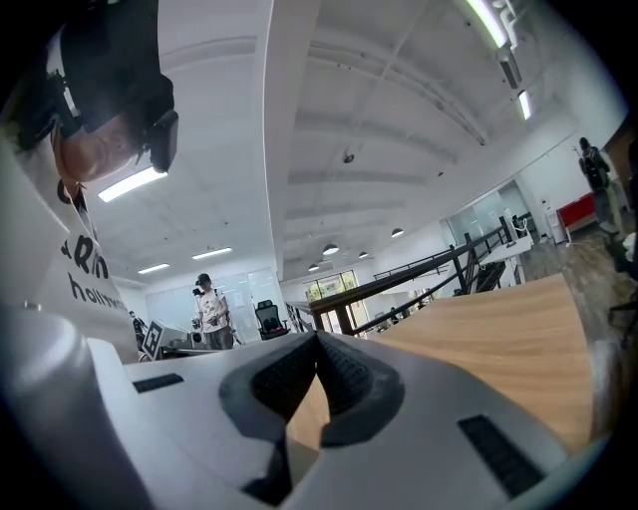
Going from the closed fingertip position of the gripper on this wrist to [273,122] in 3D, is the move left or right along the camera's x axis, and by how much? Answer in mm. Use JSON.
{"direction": "left", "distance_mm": 289}

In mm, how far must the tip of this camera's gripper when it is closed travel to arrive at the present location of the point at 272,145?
1280

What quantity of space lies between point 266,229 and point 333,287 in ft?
14.248

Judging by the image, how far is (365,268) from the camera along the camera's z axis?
26.429 feet

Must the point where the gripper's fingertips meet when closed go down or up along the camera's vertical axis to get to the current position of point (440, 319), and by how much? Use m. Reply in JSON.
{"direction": "down", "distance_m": 0.248}

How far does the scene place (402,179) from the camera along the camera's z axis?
4359mm

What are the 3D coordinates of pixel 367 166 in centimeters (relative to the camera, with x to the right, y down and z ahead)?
(129.0, -239.7, 355.1)

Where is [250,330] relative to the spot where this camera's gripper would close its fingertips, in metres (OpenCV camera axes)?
(-2.403, 2.543, 4.719)

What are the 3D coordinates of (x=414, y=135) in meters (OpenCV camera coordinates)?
(2.186, -2.780, 2.560)

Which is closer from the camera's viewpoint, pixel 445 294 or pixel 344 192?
pixel 445 294

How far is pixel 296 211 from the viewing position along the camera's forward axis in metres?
4.610

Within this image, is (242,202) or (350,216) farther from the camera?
(350,216)

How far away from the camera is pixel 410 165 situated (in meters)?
3.699

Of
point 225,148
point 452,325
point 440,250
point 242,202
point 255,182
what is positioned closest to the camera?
point 452,325

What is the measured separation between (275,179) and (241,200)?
269.8 cm

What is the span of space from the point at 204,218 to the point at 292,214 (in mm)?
2584

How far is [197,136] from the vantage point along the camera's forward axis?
1.606m

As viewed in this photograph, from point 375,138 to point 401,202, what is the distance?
13.375 ft

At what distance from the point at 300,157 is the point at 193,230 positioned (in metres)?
3.738

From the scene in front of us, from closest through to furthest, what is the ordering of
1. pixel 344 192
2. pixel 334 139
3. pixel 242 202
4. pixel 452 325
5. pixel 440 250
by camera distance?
pixel 452 325 < pixel 334 139 < pixel 242 202 < pixel 344 192 < pixel 440 250

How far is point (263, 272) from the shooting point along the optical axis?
222.49 inches

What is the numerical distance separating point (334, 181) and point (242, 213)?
2694 millimetres

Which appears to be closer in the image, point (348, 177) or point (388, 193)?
point (348, 177)

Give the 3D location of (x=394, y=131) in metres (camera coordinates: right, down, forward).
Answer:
(1.603, -2.659, 2.461)

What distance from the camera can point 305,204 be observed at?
4451 millimetres

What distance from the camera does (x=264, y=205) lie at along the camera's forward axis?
3.938 metres

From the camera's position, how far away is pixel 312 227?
551.7 cm
